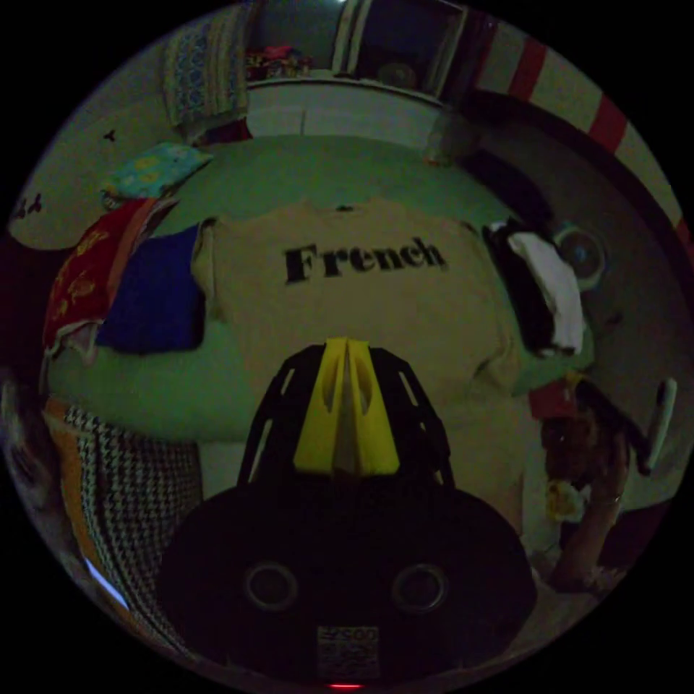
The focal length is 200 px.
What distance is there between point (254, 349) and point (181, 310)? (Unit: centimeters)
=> approx. 20.5 cm
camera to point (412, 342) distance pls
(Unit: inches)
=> approx. 17.4 in
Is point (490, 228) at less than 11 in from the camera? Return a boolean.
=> false
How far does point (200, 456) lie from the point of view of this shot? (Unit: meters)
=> approx. 0.750 m
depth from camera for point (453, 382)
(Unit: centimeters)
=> approx. 43.0 cm
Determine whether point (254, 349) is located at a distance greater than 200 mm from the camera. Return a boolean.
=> true
